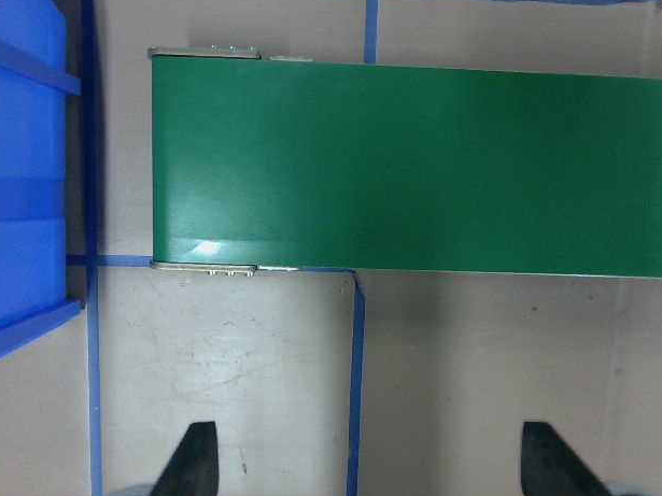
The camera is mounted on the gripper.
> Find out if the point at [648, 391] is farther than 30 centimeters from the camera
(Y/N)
Y
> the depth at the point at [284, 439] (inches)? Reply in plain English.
Seen from the camera, the point at [284, 439] lies at a depth of 18.4 inches.
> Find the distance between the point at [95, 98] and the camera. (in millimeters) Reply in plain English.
The estimated depth of the point at [95, 98] from the camera is 430 millimeters.
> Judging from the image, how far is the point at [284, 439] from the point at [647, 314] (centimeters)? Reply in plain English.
The distance from the point at [284, 439] to the point at [647, 314] is 35.8 centimeters.
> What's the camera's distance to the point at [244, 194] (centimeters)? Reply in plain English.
From the viewpoint of this photo, the point at [244, 194] is 37.2 centimeters away.
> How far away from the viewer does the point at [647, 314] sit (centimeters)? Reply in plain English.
The distance between the lens and the point at [647, 314] is 45.8 centimeters.
